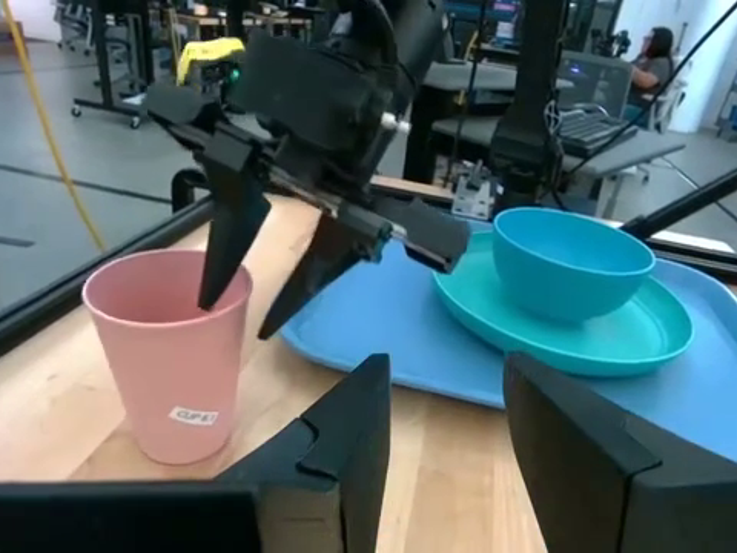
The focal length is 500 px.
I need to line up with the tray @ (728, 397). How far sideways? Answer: Right: 274 millimetres
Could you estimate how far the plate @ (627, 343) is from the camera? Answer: 467 millimetres
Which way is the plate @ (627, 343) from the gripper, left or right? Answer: Right
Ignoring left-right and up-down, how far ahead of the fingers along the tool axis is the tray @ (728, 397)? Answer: 269 millimetres
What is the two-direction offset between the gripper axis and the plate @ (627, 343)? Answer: Right: 205 millimetres; down: 157 millimetres
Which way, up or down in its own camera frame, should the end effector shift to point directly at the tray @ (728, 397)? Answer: Down
